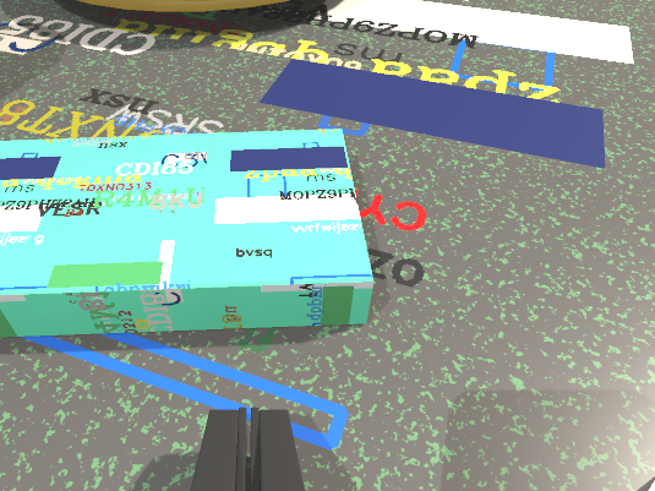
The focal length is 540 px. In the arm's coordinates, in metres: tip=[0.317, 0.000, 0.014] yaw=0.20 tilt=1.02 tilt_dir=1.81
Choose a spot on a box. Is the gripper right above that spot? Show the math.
Box: at (109, 239)
Where the gripper would land if lowered vertically: (250, 447)
Gap right in the picture: about -0.041 m
Gap up in the picture: about 0.054 m
Picture right, in the arm's axes = (cos(yaw), sin(yaw)) = (cos(0.20), sin(0.20)) = (0.980, 0.199)
Picture up, in the arm's axes = (-sin(yaw), cos(yaw)) = (-0.199, 0.980)
Move = gap right * picture right + gap up * picture up = -0.041 * (0.980, 0.199) + 0.054 * (-0.199, 0.980) = (-0.051, 0.045) m
Target = tip + move = (0.317, 0.000) + (-0.051, 0.045) = (0.266, 0.045) m
Length of the move = sqrt((-0.051)^2 + 0.045^2) = 0.068 m
Lined up (within 0.02 m)? 0.068 >= 0.02, so no
